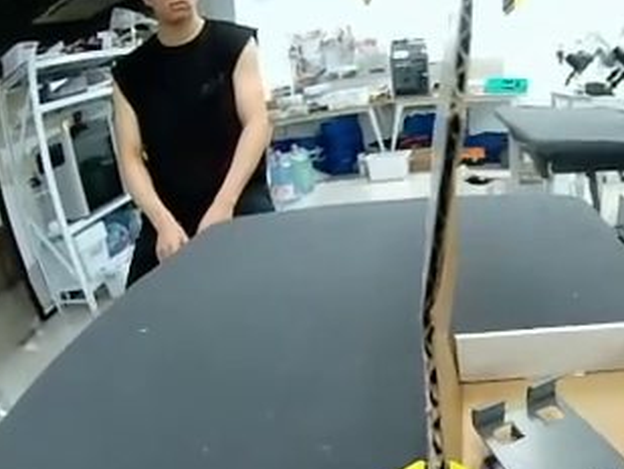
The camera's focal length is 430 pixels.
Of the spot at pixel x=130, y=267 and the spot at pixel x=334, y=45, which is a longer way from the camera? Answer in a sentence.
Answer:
Comparing the spot at pixel x=130, y=267 with the spot at pixel x=334, y=45, the object at greater depth is the spot at pixel x=334, y=45.
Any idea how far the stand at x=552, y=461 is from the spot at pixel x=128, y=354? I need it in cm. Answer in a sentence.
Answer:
distance from the stand at x=552, y=461 to the spot at pixel x=128, y=354 is roughly 41.2 cm
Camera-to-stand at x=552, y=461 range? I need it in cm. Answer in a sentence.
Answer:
By my estimate, the stand at x=552, y=461 is 16.2 cm from the camera.
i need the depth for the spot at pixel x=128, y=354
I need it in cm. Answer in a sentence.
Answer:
The range from the camera to the spot at pixel x=128, y=354 is 42.2 cm.
